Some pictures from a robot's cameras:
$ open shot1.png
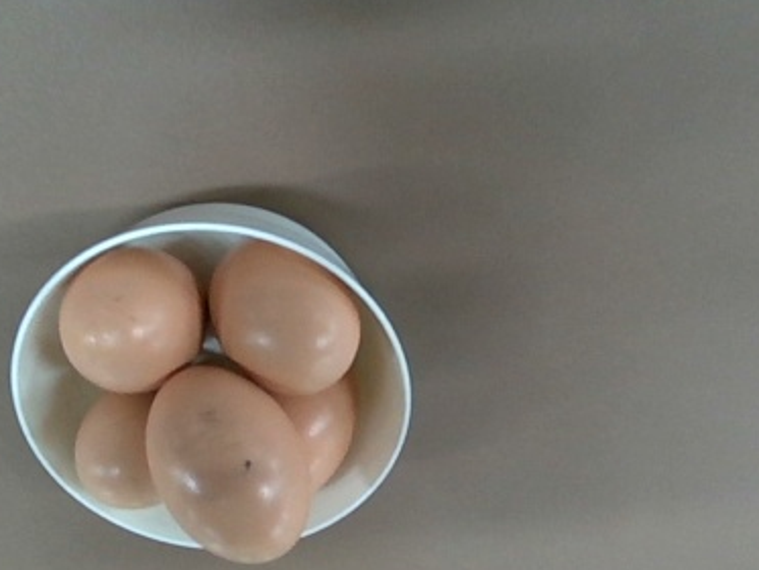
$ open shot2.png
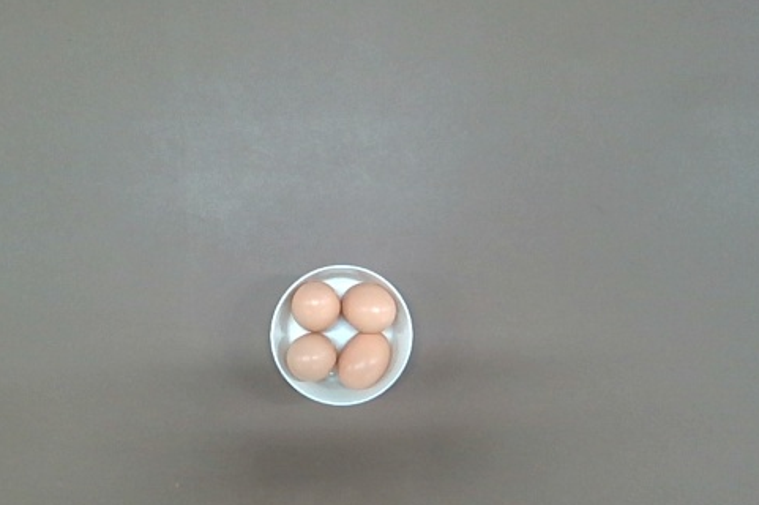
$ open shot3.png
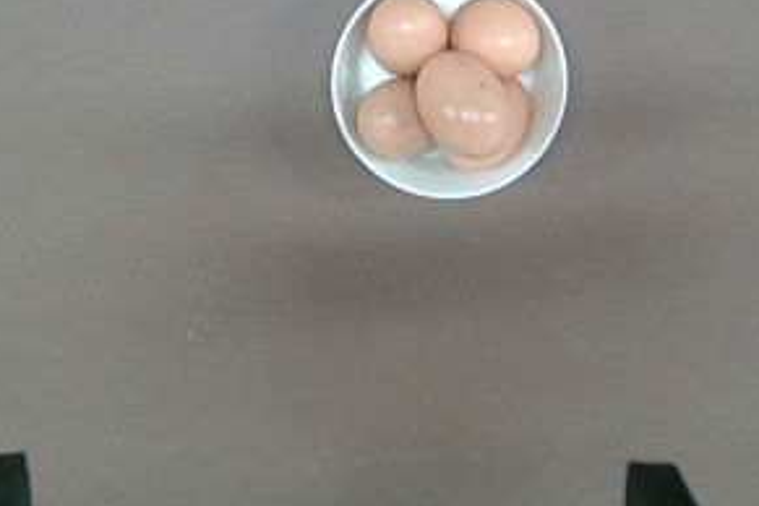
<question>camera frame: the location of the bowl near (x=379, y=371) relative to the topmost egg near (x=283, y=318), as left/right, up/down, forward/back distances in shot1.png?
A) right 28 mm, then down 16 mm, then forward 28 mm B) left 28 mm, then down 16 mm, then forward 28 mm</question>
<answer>A)</answer>
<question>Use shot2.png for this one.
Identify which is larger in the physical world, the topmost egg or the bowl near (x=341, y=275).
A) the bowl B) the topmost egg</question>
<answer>A)</answer>
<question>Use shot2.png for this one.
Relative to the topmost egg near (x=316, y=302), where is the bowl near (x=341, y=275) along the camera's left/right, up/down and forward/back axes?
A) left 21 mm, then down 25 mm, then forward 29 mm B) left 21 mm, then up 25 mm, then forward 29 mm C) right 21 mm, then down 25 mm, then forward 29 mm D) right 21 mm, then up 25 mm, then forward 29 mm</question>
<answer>D)</answer>
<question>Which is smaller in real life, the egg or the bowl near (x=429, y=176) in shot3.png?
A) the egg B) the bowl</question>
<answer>A)</answer>
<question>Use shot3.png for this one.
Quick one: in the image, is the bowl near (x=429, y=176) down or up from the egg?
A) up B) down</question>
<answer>B)</answer>
